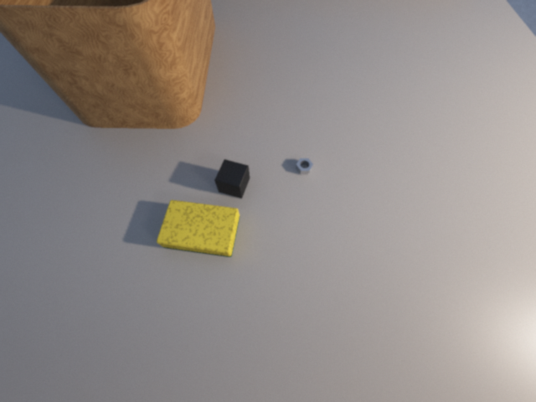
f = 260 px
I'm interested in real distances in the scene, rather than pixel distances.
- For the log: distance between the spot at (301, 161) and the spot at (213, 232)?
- 19 centimetres
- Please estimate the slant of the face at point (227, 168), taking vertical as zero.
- 90°
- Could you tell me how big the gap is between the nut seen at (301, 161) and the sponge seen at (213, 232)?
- 13 centimetres
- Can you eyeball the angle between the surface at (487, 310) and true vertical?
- 90°
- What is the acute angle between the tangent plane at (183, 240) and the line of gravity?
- 88°
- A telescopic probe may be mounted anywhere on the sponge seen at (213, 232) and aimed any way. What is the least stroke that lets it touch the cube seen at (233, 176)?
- 3 centimetres
